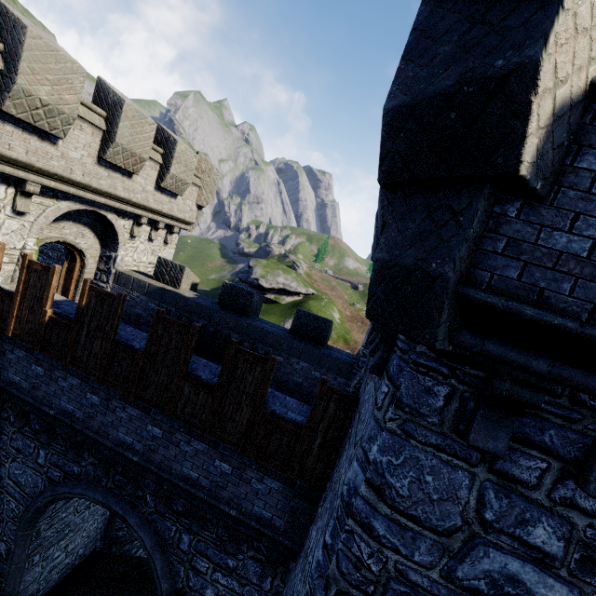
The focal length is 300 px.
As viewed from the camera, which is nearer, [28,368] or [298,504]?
[298,504]

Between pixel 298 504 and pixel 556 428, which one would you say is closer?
pixel 556 428

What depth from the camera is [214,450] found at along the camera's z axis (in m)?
6.75

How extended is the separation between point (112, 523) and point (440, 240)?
17373mm

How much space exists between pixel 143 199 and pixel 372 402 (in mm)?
11163

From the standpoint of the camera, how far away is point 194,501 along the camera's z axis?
23.0 feet

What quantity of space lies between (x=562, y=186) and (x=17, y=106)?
991 cm

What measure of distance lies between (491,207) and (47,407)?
1039cm

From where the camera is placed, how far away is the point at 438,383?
3.00 meters

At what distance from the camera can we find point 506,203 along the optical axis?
2371mm

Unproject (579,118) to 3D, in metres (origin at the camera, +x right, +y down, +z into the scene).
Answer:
(2.09, -1.33, 2.21)

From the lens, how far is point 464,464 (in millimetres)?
2969

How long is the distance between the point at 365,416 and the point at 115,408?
6.39m

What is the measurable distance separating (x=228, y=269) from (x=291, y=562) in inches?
2968

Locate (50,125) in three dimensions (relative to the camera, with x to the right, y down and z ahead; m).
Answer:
(-6.08, -4.25, 7.32)

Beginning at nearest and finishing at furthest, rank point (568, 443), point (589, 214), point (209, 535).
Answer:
point (589, 214)
point (568, 443)
point (209, 535)

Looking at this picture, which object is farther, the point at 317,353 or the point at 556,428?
the point at 317,353

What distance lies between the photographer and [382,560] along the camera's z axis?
126 inches

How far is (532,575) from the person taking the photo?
2867 millimetres

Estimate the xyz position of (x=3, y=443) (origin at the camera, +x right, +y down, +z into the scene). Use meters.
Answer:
(-8.84, 4.37, 8.94)

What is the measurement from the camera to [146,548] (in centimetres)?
760

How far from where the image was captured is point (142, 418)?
7.16m

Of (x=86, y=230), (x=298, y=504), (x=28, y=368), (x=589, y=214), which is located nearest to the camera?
(x=589, y=214)
